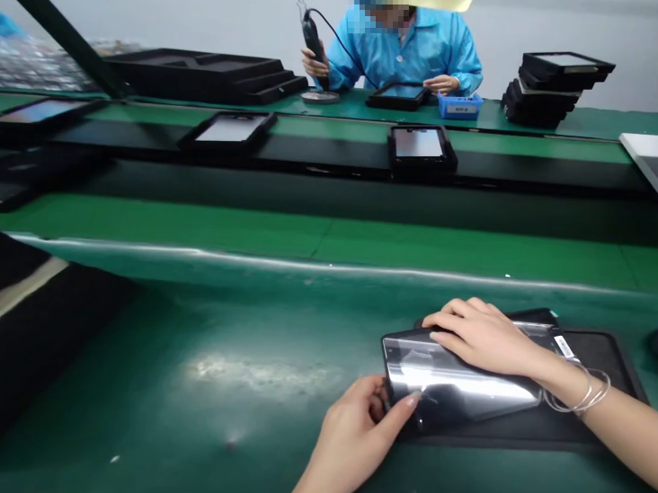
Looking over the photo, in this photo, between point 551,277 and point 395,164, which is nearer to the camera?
point 551,277

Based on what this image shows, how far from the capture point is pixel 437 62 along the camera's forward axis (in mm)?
918

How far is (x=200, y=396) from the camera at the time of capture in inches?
14.66

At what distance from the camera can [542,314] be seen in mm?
283

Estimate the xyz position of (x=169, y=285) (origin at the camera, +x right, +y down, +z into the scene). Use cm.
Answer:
(-19.8, 7.1, 48.7)

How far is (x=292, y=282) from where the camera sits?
44.6 cm

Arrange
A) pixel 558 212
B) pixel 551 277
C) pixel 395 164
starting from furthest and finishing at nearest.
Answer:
pixel 395 164
pixel 558 212
pixel 551 277

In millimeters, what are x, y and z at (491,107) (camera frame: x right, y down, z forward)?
(529, -633, 870)

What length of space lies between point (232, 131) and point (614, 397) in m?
0.98

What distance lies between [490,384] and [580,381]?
9.0 centimetres

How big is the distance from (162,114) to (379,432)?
1.13m

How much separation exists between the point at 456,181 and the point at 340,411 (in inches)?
21.85

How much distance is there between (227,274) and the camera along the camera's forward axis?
1.573 ft

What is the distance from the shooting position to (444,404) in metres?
0.26

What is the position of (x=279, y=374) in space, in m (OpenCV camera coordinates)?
(-0.051, 0.190, 0.356)

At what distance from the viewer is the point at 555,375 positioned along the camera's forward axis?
19.3 centimetres

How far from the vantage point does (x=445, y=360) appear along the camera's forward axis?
0.28 meters

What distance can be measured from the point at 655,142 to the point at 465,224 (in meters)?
0.67

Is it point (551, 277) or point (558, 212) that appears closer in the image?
point (551, 277)

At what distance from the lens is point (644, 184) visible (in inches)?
17.56

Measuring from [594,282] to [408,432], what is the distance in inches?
14.05

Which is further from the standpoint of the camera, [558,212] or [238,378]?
[558,212]

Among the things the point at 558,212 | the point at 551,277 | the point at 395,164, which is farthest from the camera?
the point at 395,164
